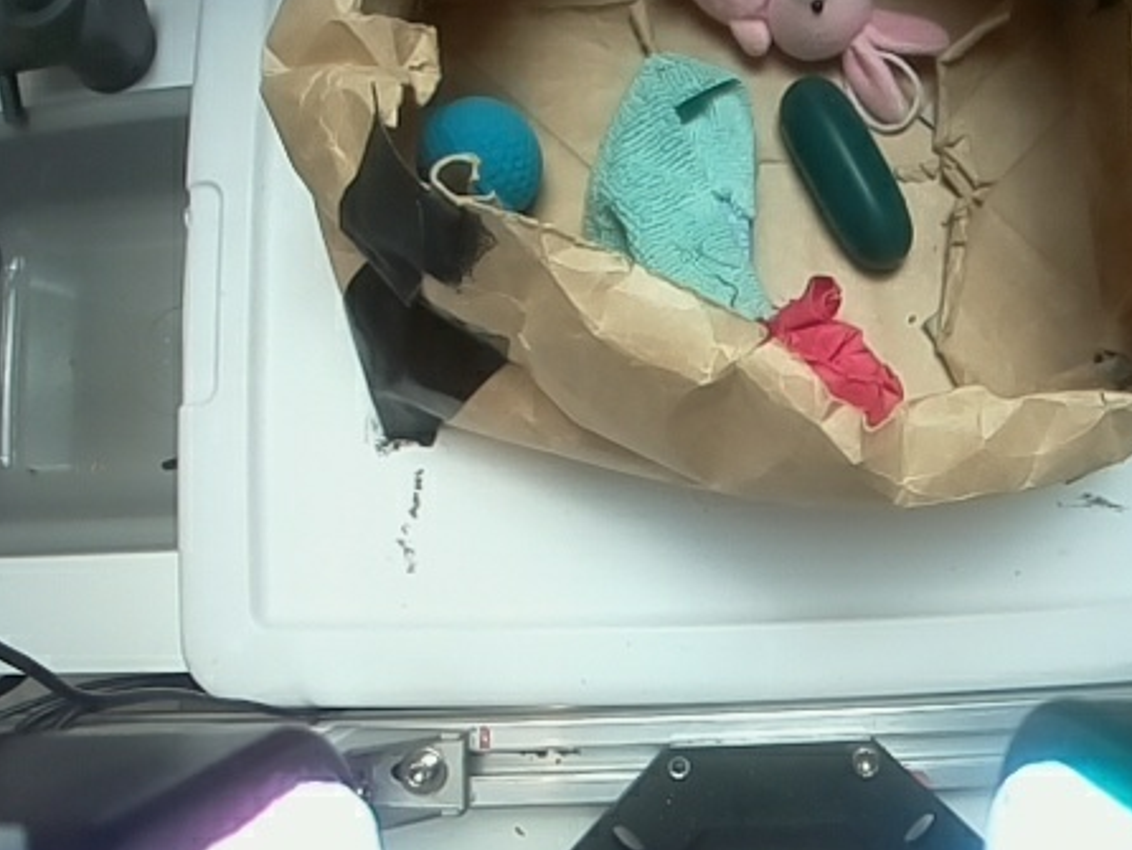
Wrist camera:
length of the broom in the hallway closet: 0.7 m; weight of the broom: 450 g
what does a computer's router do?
passes data between networks

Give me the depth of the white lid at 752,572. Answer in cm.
28.9 centimeters.

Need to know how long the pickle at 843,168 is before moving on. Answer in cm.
7.3 centimeters.

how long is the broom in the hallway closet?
0.7 m

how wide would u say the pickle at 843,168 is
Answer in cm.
2.7 centimeters.

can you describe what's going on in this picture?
an open, crumpled brown paper bag sits on a white plastic surface with a few things inside, including a blue ball, a teal cloth, a dark green rounded object, a crumpled red piece and a pink plush toy. black tape is stuck to the bag's left side. along the bottom there's a metal rail, a black plate and two bright glowing shapes at the corners.

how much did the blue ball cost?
can't tell from the photo

